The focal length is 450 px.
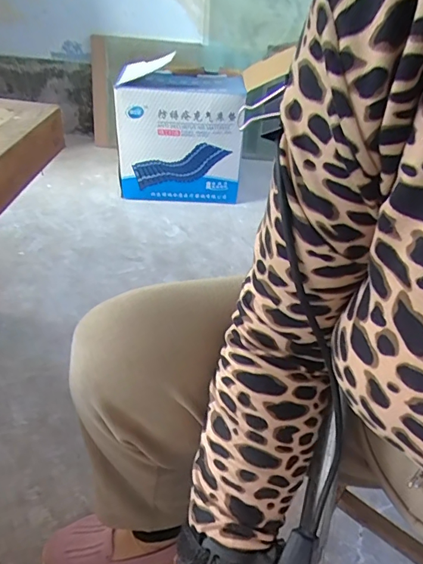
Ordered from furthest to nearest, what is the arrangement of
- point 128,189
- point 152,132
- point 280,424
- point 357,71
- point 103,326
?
point 128,189, point 152,132, point 103,326, point 280,424, point 357,71

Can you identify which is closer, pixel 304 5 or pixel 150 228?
pixel 150 228

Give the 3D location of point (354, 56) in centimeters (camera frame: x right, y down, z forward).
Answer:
(6.2, -9.9, 19.7)

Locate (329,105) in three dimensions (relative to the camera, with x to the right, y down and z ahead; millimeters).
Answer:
(56, -83, 213)

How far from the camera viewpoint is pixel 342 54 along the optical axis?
20.1cm

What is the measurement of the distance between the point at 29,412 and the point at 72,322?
25.3cm

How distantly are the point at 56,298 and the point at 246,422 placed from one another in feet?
2.853

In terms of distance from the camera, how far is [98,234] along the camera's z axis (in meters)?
1.358

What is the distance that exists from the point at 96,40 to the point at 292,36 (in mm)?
691

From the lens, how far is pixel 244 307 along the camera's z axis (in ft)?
1.087

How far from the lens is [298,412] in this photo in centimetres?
32.9

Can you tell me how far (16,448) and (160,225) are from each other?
2.557 ft

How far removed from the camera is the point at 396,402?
9.18 inches

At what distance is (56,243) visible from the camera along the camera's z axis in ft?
4.260

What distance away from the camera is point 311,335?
1.018 ft

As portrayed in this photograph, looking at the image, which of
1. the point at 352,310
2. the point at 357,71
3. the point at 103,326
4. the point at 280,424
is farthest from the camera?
the point at 103,326

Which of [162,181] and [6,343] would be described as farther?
[162,181]

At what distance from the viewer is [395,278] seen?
21.6 cm

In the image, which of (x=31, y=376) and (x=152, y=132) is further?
(x=152, y=132)

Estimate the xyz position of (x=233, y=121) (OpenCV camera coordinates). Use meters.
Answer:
(0.065, -0.480, 1.354)

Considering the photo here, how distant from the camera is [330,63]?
20.4 centimetres

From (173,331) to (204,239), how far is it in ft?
3.315

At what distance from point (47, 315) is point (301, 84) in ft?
3.094
